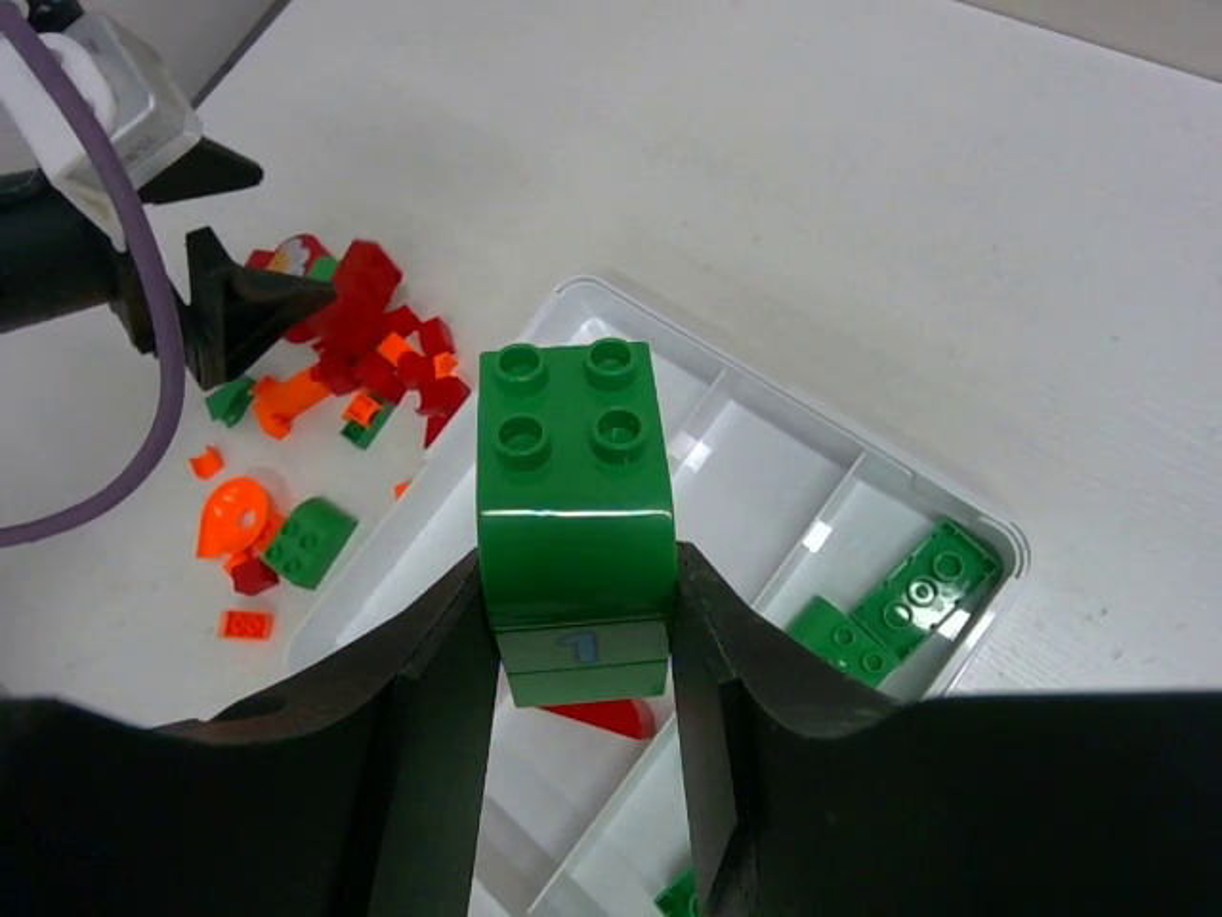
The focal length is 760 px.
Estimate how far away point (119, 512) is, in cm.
49.5
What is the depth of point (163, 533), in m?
0.48
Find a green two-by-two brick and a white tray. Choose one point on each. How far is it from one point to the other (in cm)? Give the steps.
Green two-by-two brick: at (573, 469), depth ≈ 12.5 cm
White tray: at (573, 297), depth ≈ 42.2 cm
Difference across the image ≈ 9.5 cm
Depth difference = 42.2 - 12.5 = 29.7 cm
Distance = sqrt(difference across the image^2 + depth difference^2) = sqrt(9.5^2 + 29.7^2) = 31.2 cm
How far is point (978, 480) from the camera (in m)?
0.37
